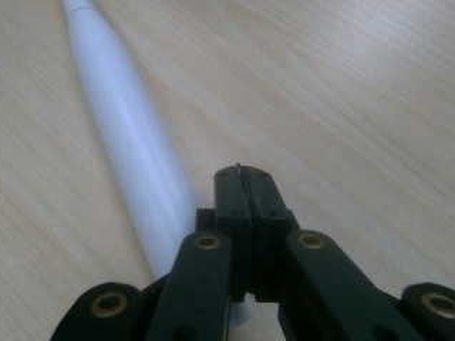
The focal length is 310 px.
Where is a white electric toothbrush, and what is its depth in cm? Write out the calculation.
Position in the image: (131, 151)
Opposite edges: (103, 142), (159, 121)
Span in the image = √((159 − 103)² + (142 − 121)²) = 60 px
True span ≈ 2.5 cm
Depth = focal length × true span / span in the image = 310 × 2.5 / 60 = 12.9 cm
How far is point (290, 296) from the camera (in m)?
0.068
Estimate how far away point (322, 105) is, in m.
0.152
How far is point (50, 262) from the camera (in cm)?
11.8
